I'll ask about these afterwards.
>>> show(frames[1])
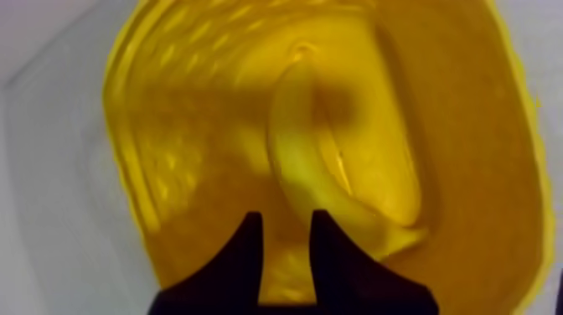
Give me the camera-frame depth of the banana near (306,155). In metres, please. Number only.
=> 0.21
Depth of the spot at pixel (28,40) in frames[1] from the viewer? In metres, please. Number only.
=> 0.29
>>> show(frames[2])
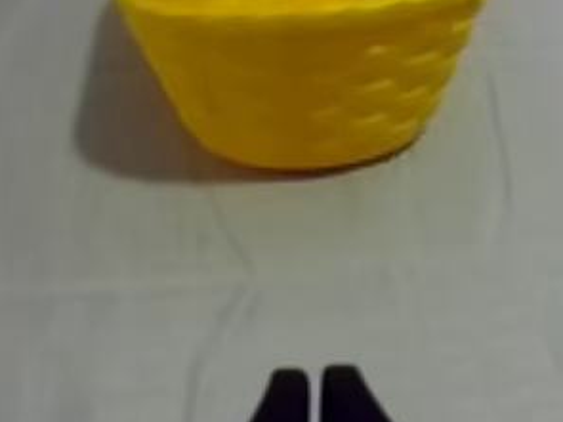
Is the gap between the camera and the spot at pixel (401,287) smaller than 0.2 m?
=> no
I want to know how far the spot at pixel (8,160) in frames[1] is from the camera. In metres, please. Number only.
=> 0.32
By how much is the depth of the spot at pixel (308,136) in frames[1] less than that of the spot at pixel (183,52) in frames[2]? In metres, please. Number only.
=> 0.13
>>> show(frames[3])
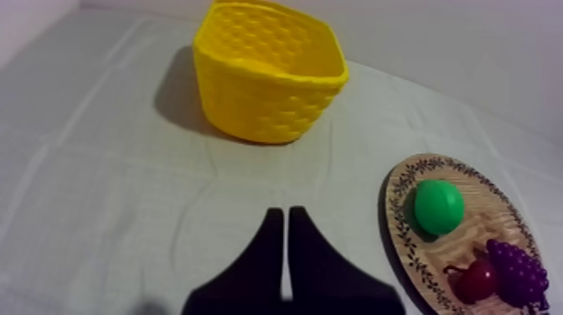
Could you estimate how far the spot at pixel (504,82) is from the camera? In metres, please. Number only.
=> 0.70
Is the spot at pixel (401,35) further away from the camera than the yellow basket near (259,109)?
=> yes
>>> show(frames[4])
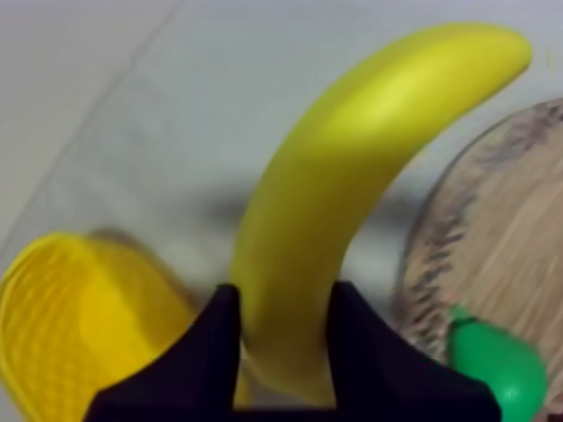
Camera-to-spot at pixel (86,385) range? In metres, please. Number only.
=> 0.38
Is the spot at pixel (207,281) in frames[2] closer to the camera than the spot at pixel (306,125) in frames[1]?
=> no
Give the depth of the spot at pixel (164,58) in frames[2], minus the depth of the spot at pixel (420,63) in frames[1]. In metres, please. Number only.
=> 0.15
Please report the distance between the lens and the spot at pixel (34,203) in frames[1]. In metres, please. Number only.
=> 0.31
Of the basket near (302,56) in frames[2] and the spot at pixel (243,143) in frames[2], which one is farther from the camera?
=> spot at pixel (243,143) in frames[2]
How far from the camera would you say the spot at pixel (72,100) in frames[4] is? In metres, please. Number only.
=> 0.38
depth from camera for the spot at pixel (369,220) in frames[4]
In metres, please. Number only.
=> 0.32
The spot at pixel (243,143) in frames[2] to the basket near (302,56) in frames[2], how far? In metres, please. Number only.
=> 0.07
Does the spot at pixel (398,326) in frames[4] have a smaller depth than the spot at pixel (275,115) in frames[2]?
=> yes
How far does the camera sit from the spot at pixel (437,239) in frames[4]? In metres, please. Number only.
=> 0.30
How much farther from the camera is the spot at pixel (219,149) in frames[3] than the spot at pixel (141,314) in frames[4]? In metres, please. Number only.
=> 0.12
